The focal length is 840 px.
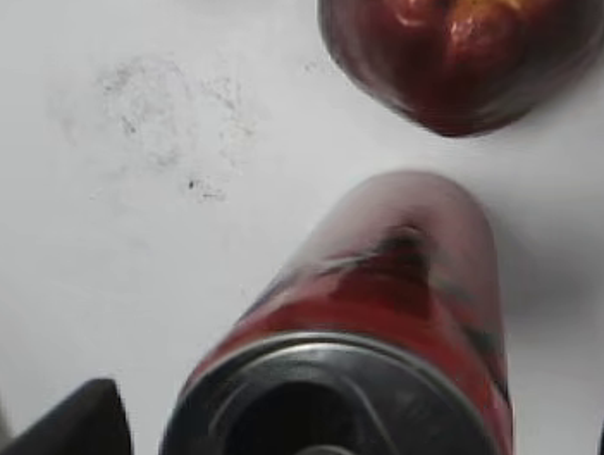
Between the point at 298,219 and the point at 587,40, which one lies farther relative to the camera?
the point at 298,219

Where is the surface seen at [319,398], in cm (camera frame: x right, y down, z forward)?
(0.3, 2.6, 12.6)

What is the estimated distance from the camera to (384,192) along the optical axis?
0.224 m

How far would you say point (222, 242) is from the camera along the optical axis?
0.271 meters

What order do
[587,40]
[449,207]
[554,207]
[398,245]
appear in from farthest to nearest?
[554,207] → [449,207] → [587,40] → [398,245]

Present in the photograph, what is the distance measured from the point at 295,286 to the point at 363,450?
3.0 cm

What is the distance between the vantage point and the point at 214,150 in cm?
26.5

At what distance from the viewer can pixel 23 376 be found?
11.66 inches

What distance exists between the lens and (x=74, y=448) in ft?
0.334

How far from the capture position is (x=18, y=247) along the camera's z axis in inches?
11.25

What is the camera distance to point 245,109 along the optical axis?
260 millimetres

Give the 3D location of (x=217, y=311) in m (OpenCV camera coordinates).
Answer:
(-0.027, 0.027, 0.277)

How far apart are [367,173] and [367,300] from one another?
0.431 ft

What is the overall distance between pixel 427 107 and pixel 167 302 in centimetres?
12.7

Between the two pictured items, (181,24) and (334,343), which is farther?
(181,24)

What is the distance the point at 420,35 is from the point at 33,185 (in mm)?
154

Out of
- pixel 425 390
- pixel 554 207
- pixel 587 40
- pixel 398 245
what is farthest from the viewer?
pixel 554 207

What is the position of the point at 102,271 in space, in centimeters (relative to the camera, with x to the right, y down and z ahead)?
(-6.4, 1.4, 28.2)

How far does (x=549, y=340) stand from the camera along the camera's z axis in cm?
25.6

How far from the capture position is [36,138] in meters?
0.276

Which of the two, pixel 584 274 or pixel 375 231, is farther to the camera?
pixel 584 274

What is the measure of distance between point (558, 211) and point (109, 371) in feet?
0.513

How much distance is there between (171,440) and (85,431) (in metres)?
0.027
